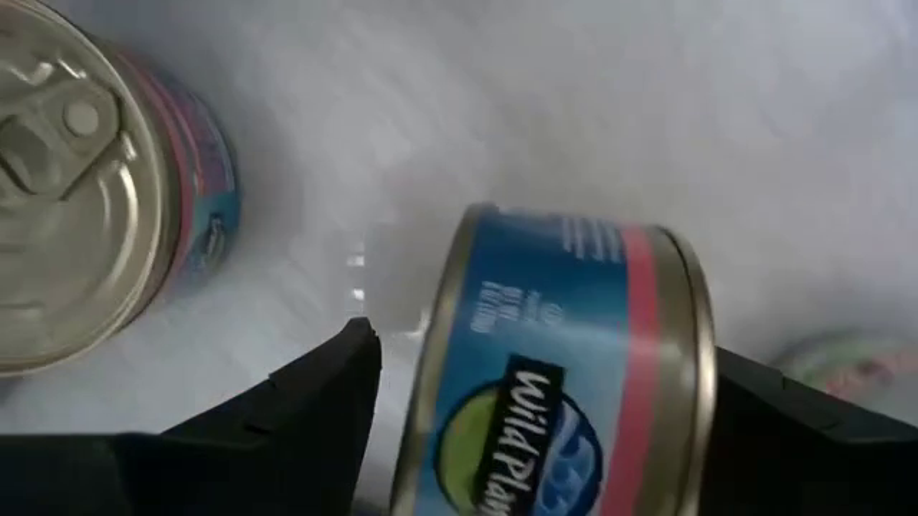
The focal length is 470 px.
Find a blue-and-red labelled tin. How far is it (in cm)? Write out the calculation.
Pixel: (192, 136)
Edge pixels: (161, 70), (210, 273)
Size in the image = √((210 - 161)² + (273 - 70)²) = 209 px
Real size ≈ 5.7 cm
Depth = focal length × real size / size in the image = 470 × 5.7 / 209 = 12.8 cm
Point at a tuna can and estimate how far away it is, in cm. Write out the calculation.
Pixel: (562, 409)
Edge pixels: (422, 357), (713, 395)
Size in the image = √((713 - 422)² + (395 - 357)²) = 293 px
Real size ≈ 4.5 cm
Depth = focal length × real size / size in the image = 470 × 4.5 / 293 = 7.2 cm
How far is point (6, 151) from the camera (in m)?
0.096
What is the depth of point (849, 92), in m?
0.144
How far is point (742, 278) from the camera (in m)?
0.152
